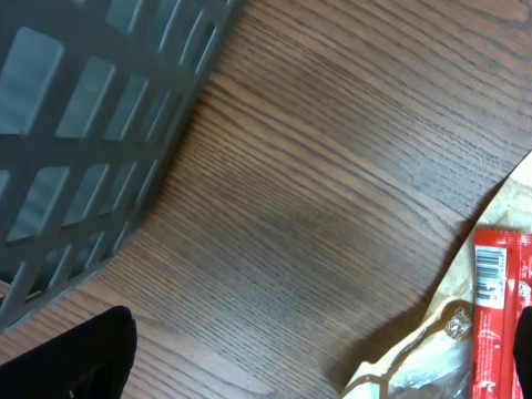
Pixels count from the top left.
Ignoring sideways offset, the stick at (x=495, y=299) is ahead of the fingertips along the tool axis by 8.1 centimeters.
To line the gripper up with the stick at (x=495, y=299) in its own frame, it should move 9.7 centimeters to the right and 6.2 centimeters down.
